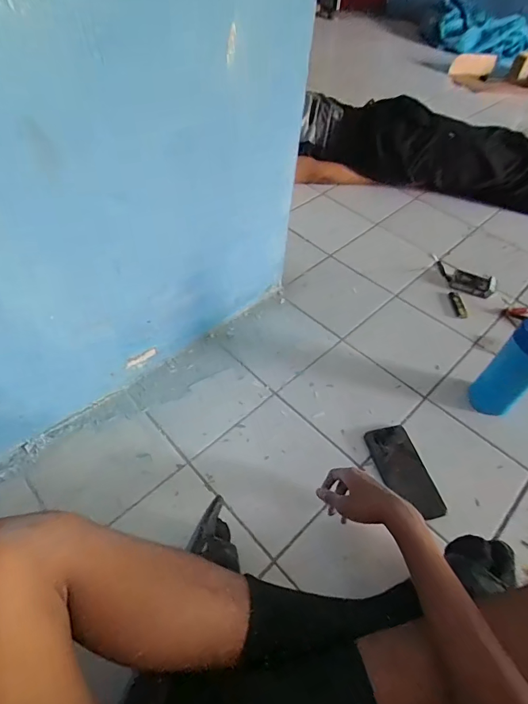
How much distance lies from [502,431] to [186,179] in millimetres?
724

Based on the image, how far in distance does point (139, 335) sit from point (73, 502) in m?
0.289

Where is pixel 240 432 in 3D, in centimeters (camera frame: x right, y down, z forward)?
(-4.1, 14.0, 67.8)

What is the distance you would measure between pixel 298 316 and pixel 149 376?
348mm

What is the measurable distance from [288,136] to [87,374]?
1.731 feet

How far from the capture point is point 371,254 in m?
1.151

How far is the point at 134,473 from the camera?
635 millimetres

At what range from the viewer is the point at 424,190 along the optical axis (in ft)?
3.726

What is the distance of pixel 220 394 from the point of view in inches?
28.71

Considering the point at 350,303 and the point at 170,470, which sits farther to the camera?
the point at 350,303

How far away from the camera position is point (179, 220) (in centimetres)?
64.7

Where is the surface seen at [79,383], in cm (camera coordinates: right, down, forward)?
(-31.8, 5.4, 66.8)

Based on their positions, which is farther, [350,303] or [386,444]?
[350,303]

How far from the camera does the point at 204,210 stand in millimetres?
664

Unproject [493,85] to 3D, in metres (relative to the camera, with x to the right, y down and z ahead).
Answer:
(1.111, -1.290, 1.877)

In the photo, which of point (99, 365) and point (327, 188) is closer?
point (99, 365)

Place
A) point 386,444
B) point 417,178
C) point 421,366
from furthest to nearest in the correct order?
point 417,178 → point 421,366 → point 386,444

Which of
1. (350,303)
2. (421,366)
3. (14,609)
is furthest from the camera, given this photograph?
(350,303)

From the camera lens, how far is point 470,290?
93.4 cm

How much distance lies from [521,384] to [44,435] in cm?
79.6

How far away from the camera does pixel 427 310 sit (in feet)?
3.002

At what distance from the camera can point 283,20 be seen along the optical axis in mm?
523

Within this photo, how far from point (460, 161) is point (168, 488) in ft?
3.556
